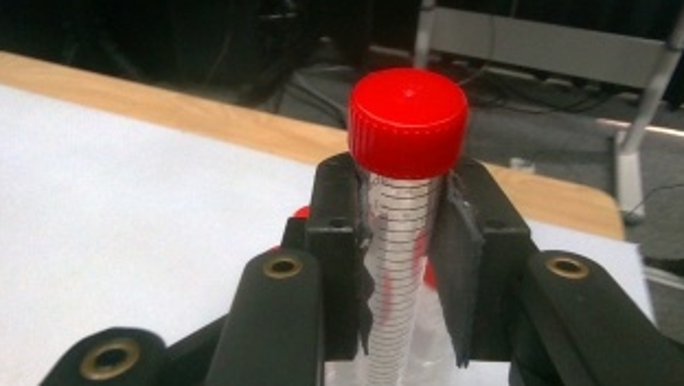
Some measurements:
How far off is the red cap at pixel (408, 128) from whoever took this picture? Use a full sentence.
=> The range from the camera to the red cap at pixel (408, 128) is 7.3 centimetres.
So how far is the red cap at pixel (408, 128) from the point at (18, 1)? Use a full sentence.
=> A straight line from the red cap at pixel (408, 128) to the point at (18, 1) would be 170.0 centimetres long.
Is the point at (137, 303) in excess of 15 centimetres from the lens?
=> Yes
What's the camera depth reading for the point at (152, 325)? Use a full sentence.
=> The camera sees the point at (152, 325) at a depth of 28.7 centimetres.
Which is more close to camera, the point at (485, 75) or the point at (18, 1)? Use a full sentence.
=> Between the point at (18, 1) and the point at (485, 75), the nearer to the camera turns out to be the point at (18, 1).
